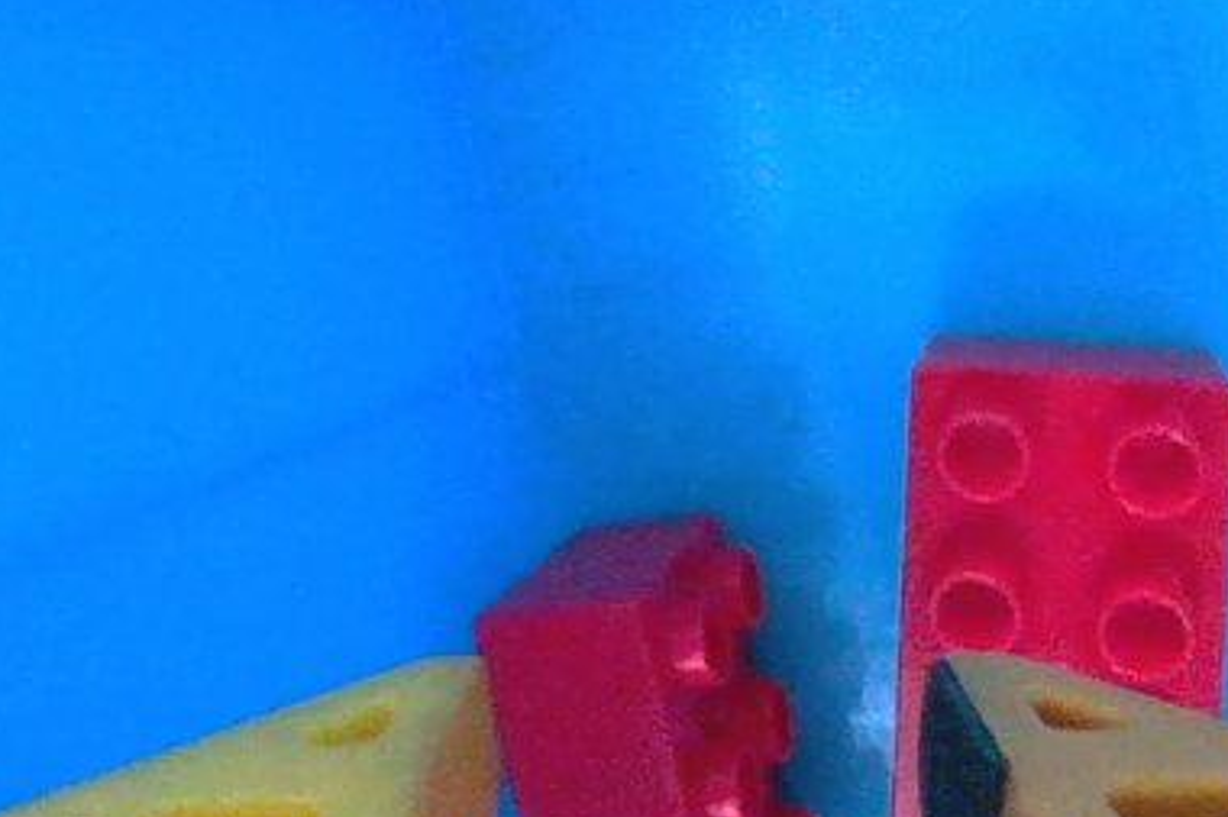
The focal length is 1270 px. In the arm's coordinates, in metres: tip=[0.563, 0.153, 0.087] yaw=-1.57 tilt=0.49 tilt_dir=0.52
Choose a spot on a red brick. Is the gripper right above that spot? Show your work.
Red brick: at (657, 763)
Spot straight below the gripper: (841, 518)
Error right in the image ≈ -0.014 m
Error up in the image ≈ -0.018 m
Image right, in the arm's axes = (cos(yaw), sin(yaw)) = (cos(-1.57), sin(-1.57)) = (0.001, -1.000)
Image up, in the arm's axes = (-sin(yaw), cos(yaw)) = (1.000, 0.001)
Move = error right × image right + error up × image up = -0.014 × (0.001, -1.000) + (-0.018) × (1.000, 0.001) = (-0.018, 0.014) m
Target = tip + move = (0.563, 0.153) + (-0.018, 0.014) = (0.545, 0.167) m
Distance to move = √((-0.018)² + 0.014²) = 0.023 m
Lined up (within 0.02 m)? 0.023 ≥ 0.02, so no
